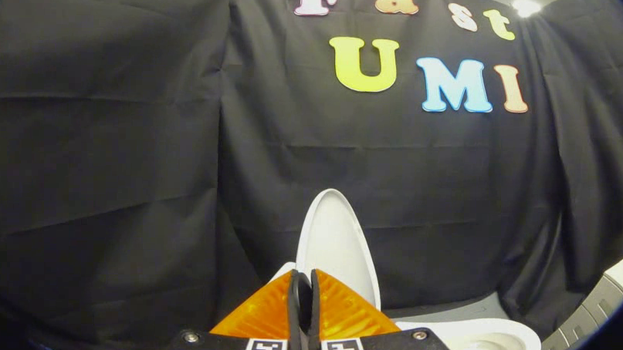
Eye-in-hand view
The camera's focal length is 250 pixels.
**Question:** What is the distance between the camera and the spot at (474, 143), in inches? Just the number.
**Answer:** 40.1

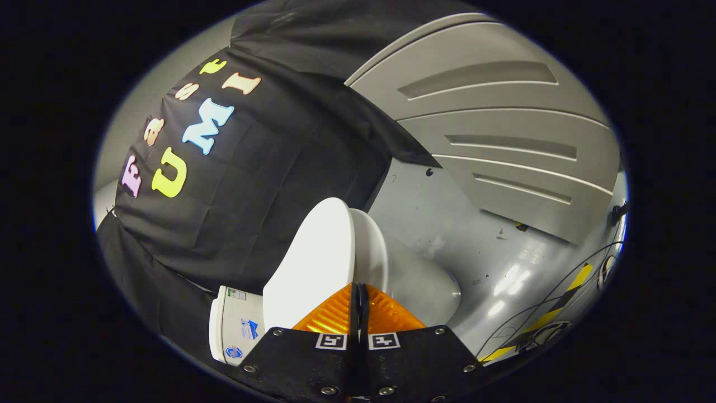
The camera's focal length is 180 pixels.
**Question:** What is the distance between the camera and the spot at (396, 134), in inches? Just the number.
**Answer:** 38.4

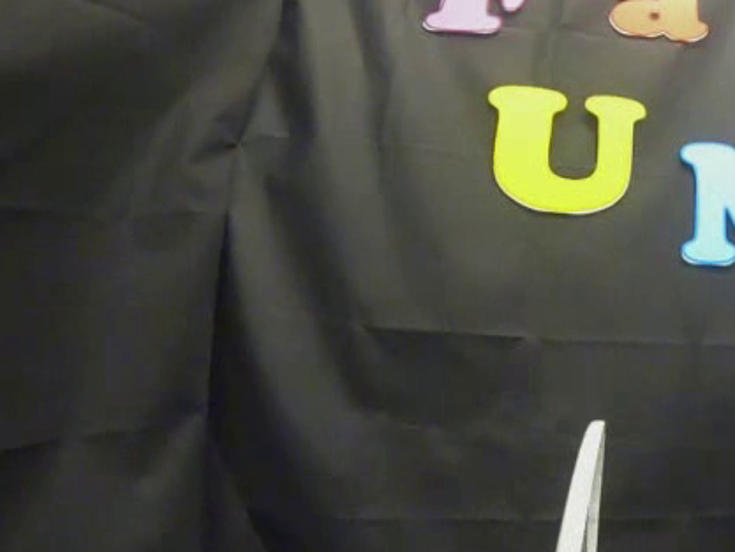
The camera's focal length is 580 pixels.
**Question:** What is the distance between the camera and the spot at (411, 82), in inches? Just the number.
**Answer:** 47.7

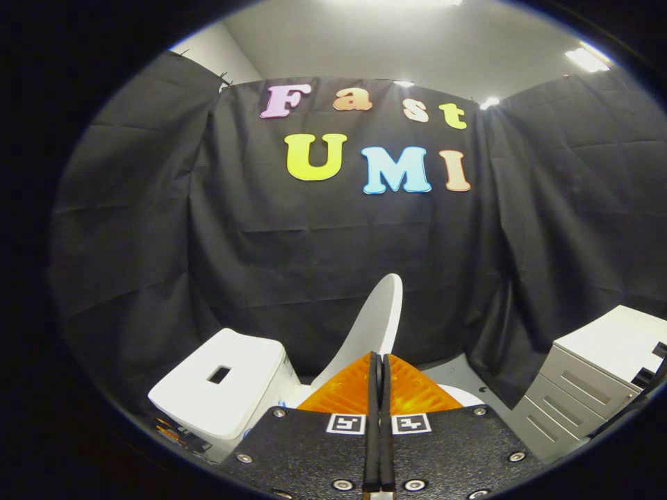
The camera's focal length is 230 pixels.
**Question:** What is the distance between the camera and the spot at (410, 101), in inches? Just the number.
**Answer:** 46.2

